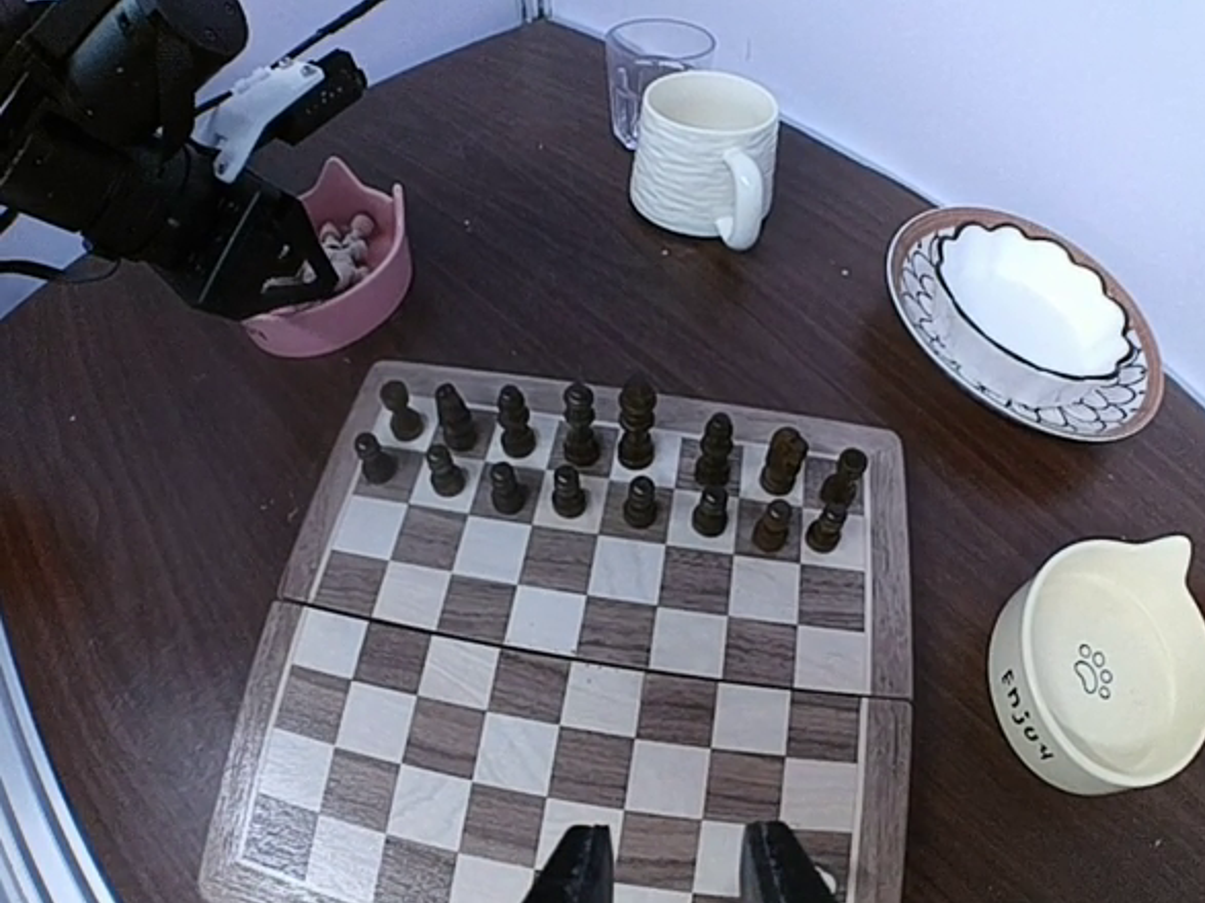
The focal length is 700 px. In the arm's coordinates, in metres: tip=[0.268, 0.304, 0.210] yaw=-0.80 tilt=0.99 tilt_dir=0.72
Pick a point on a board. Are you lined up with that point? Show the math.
Board: pixel (481, 682)
Where the gripper would land if lowered straight down: (652, 874)
Gap right in the picture ≈ -0.070 m
Gap up in the picture ≈ 0.077 m
Picture right, in the arm's axes = (cos(yaw), sin(yaw)) = (cos(-0.80), sin(-0.80)) = (0.697, -0.717)
Picture up, in the arm's axes = (-sin(yaw), cos(yaw)) = (0.717, 0.697)
Move = gap right × picture right + gap up × picture up = -0.070 × (0.697, -0.717) + 0.077 × (0.717, 0.697) = (0.006, 0.104) m
New position = tip + move = (0.268, 0.304) + (0.006, 0.104) = (0.274, 0.408) m
Length of the move = √(0.006² + 0.104²) = 0.104 m
Lined up (within 0.02 m)? 0.104 ≥ 0.02, so no
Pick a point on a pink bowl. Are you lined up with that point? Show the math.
Pink bowl: pixel (321, 329)
Where the gripper would land if lowered straight down: (652, 874)
Gap right in the picture ≈ -0.196 m
Gap up in the picture ≈ 0.278 m
Picture right, in the arm's axes = (cos(yaw), sin(yaw)) = (cos(-0.80), sin(-0.80)) = (0.697, -0.717)
Picture up, in the arm's axes = (-sin(yaw), cos(yaw)) = (0.717, 0.697)
Move = gap right × picture right + gap up × picture up = -0.196 × (0.697, -0.717) + 0.278 × (0.717, 0.697) = (0.063, 0.334) m
New position = tip + move = (0.268, 0.304) + (0.063, 0.334) = (0.331, 0.638) m
Length of the move = √(0.063² + 0.334²) = 0.340 m
Lined up (within 0.02 m)? 0.340 ≥ 0.02, so no
